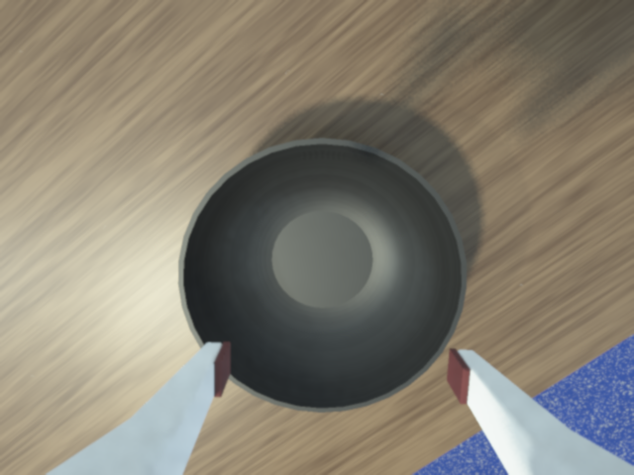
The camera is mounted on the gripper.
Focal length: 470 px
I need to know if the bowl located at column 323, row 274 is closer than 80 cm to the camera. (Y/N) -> Y
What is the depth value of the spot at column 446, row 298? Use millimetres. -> Approximately 280 mm.
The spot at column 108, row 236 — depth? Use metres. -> Roughly 0.320 m.
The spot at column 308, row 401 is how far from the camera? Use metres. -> About 0.291 m from the camera.
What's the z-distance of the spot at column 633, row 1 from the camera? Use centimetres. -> That's 27.9 cm.
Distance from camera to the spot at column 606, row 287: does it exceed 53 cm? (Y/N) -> N
